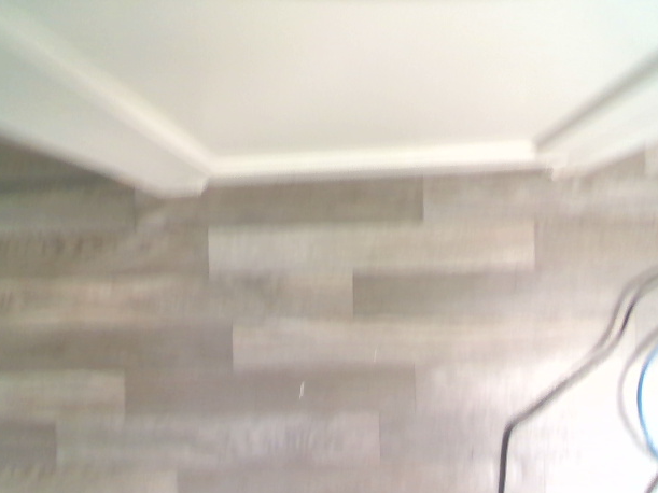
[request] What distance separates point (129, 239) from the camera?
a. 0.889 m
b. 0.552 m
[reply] a
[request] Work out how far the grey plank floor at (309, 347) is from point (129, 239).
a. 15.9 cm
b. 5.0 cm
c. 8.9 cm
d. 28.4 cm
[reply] d
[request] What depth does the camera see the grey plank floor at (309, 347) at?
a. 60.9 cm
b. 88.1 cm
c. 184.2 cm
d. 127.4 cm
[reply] b
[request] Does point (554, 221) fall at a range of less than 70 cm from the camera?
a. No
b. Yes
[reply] a
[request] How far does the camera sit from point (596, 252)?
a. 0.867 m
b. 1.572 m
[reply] a
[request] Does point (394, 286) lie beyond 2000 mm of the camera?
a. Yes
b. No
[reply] b
